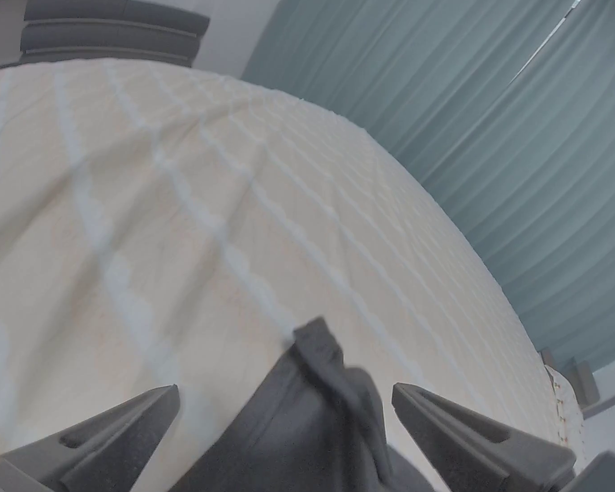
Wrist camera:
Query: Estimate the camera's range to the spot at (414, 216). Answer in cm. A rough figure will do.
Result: 52
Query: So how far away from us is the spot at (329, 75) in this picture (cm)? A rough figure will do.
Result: 136
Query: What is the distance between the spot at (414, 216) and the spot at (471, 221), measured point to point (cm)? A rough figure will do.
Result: 90
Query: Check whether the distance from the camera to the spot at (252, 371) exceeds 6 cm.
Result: Yes.
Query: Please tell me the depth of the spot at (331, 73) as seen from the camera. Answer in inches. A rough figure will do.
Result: 53
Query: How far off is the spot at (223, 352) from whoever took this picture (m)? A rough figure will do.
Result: 0.11
